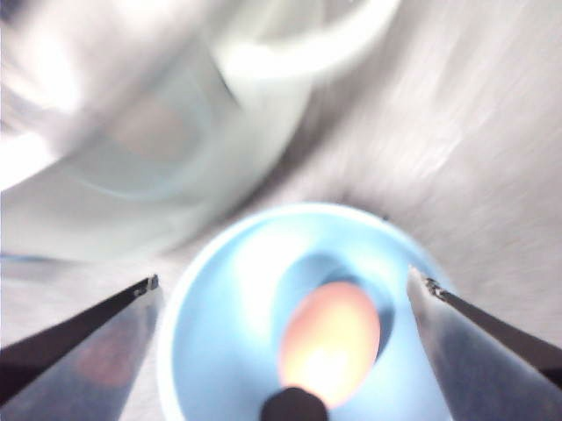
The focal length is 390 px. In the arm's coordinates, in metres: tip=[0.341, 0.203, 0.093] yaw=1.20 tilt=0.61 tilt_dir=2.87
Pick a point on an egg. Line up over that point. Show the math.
Egg: at (328, 350)
Where the gripper would land: (295, 290)
Gap right in the image ≈ 0.015 m
Gap up in the image ≈ -0.025 m
Image right, in the arm's axes = (cos(yaw), sin(yaw)) = (cos(1.20), sin(1.20)) = (0.362, 0.932)
Image up, in the arm's axes = (-sin(yaw), cos(yaw)) = (-0.932, 0.362)
Move = gap right × image right + gap up × image up = 0.015 × (0.362, 0.932) + (-0.025) × (-0.932, 0.362) = (0.029, 0.005) m
Target = tip + move = (0.341, 0.203) + (0.029, 0.005) = (0.370, 0.208) m
Distance to move = √(0.029² + 0.005²) = 0.029 m
Lined up before the move (within 0.02 m)? 0.029 ≥ 0.02, so no
